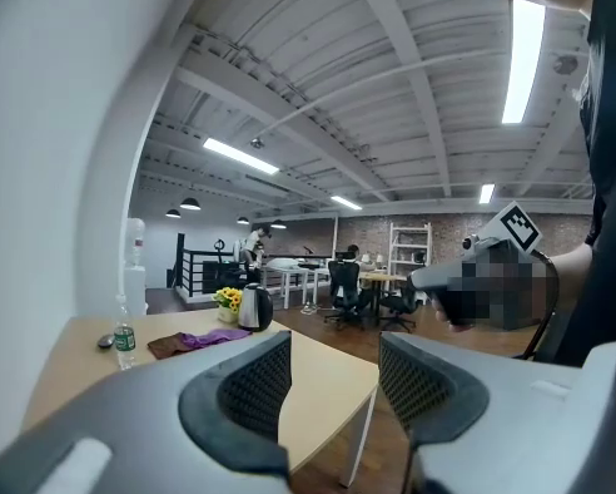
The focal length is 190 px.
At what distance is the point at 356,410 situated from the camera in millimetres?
397

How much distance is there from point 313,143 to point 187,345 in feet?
8.641

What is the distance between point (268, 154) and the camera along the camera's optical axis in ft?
11.842

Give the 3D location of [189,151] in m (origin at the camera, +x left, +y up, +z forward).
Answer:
(2.147, 1.685, 2.946)

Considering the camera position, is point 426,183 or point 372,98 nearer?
point 372,98

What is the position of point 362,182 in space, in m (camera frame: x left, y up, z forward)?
(-1.104, 1.340, 3.667)

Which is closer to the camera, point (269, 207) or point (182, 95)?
point (182, 95)

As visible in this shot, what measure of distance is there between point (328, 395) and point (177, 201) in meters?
6.564

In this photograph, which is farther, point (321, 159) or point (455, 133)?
point (321, 159)

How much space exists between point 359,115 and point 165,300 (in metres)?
4.753

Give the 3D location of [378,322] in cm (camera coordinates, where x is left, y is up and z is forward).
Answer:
(-122.2, -134.8, 304.6)

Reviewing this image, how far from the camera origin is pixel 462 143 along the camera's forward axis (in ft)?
7.026

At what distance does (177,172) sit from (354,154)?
4365 millimetres

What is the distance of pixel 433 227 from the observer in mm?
4582

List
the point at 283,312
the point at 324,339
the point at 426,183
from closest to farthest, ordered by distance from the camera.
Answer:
1. the point at 324,339
2. the point at 283,312
3. the point at 426,183

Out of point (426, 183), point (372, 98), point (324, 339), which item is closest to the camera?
point (372, 98)

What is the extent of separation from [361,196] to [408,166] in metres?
2.260

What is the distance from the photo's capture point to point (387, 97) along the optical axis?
5.699 ft

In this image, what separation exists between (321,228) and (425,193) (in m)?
3.271

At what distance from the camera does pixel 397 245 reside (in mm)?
4832

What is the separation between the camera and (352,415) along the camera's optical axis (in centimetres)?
38.2

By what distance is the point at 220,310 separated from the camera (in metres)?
0.953

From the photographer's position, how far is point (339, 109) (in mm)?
2124
